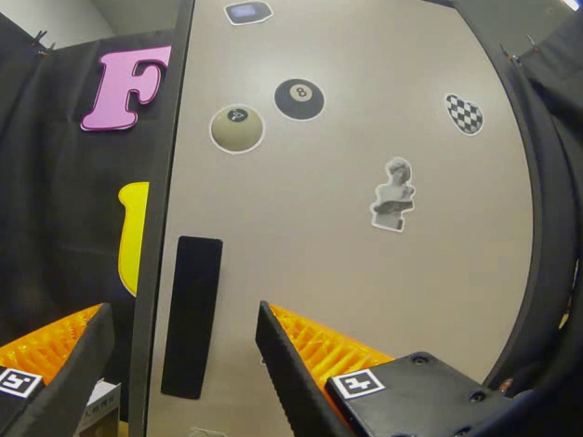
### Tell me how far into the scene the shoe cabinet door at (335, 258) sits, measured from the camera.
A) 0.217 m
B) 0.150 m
A

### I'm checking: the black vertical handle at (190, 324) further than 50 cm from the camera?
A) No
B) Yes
A

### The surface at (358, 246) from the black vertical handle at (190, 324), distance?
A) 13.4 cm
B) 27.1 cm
A

